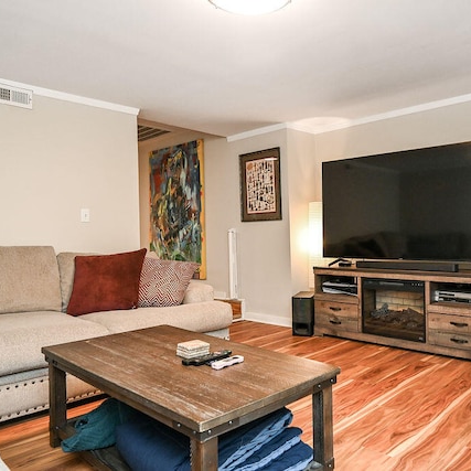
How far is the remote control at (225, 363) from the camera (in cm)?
167.0
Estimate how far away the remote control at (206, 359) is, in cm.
171.4
